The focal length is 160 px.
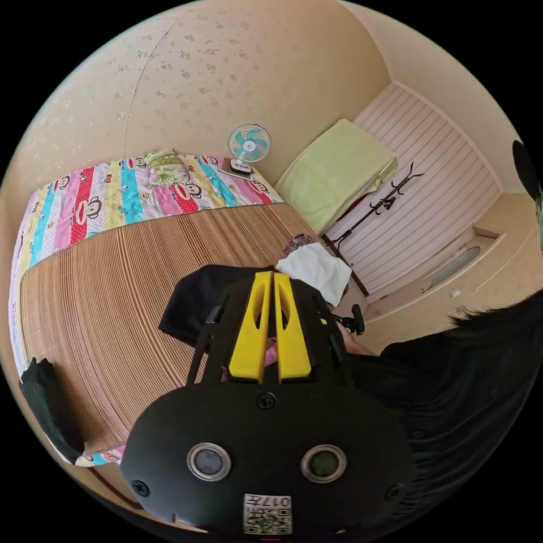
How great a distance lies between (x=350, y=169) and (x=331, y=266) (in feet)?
4.716

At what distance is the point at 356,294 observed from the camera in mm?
2018

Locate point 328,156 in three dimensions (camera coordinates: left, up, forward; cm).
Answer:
(-61.1, 133.8, 140.7)

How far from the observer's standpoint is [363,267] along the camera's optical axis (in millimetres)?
1962

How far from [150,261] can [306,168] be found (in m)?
1.831

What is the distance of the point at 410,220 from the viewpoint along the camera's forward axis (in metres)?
1.383

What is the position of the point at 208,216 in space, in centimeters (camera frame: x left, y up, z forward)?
(32.6, 30.4, 72.4)

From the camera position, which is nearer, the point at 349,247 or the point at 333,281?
the point at 333,281

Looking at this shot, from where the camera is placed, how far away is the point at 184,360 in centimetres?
39.4

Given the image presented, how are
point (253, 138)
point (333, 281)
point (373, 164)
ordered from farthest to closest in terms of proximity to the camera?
point (373, 164) > point (253, 138) > point (333, 281)

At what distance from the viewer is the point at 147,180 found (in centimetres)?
63.0

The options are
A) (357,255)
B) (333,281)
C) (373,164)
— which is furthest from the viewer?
(357,255)

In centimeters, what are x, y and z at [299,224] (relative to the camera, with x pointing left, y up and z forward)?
(-18.1, 37.0, 108.1)

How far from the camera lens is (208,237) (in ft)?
2.182

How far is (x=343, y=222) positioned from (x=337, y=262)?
1.493 metres

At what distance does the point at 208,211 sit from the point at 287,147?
129.4 cm

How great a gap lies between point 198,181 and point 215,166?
0.300m

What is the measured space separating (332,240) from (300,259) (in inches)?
63.72

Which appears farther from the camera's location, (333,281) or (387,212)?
(387,212)

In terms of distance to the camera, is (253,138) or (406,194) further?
(406,194)

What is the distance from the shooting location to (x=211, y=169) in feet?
3.161

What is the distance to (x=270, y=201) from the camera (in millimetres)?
1076

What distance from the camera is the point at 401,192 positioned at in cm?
130.4
